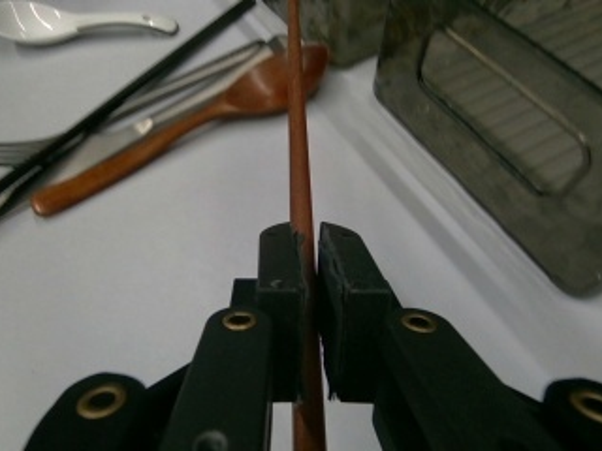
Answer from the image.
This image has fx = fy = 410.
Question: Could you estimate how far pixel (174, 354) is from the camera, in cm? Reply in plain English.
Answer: Seen from the camera, pixel (174, 354) lies at a depth of 16.3 cm.

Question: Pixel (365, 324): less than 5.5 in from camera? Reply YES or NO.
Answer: YES

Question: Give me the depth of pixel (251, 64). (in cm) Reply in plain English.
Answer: The estimated depth of pixel (251, 64) from the camera is 25.1 cm.

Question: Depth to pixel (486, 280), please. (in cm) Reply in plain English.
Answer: Measured from the camera, pixel (486, 280) is 18.2 cm away.

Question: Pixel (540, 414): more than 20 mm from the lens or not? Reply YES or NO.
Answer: YES

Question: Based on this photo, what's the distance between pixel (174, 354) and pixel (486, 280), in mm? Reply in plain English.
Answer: The vector from pixel (174, 354) to pixel (486, 280) has a length of 135 mm.

